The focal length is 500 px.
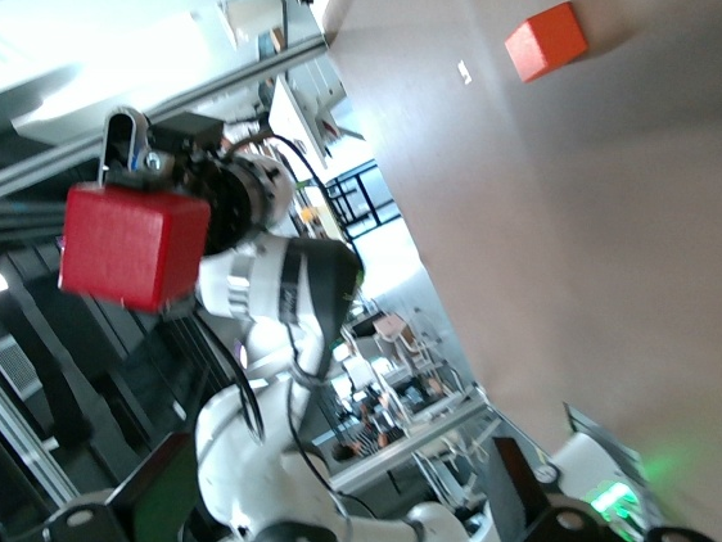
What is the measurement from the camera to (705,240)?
0.44m

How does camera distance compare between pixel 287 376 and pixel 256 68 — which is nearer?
pixel 287 376

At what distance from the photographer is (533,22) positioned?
455mm

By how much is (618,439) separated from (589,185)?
0.47 metres

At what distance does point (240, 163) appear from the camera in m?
0.36

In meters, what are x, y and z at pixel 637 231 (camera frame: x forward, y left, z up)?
(0.521, -0.298, 0.042)

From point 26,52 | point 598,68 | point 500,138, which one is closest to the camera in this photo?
point 598,68

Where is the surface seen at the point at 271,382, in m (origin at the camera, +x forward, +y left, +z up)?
(0.521, 0.092, -0.115)

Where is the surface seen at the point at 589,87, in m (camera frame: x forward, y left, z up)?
(0.489, -0.230, 0.185)

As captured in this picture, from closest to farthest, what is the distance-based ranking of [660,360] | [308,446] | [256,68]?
[308,446], [660,360], [256,68]

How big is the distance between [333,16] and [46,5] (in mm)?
1863

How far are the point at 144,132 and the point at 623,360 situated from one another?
659mm

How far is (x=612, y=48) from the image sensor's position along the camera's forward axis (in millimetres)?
438

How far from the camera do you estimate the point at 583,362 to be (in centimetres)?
78.6

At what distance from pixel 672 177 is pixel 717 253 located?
3.15 inches

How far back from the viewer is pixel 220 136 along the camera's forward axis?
0.33 metres

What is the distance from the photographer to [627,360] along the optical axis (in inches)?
26.01

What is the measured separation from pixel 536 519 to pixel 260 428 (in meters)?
0.41

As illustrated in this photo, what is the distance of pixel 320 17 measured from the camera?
1.24m

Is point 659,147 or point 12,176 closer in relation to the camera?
point 659,147

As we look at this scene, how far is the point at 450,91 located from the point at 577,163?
28.9 cm

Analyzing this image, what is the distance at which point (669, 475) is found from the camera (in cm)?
70.0

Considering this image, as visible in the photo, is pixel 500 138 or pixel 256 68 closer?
pixel 500 138
